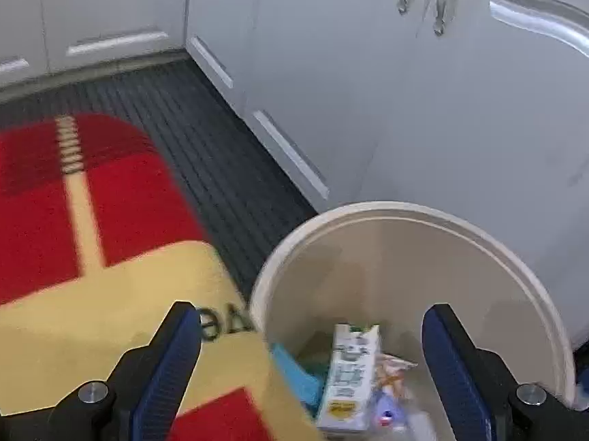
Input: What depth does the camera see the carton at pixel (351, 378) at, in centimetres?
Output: I'd say 38.8 cm.
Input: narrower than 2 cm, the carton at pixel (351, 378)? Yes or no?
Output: No.
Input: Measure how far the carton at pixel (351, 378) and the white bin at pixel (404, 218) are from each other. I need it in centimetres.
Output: Approximately 16.4 cm.
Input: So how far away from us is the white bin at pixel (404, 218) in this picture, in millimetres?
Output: Approximately 377 mm.
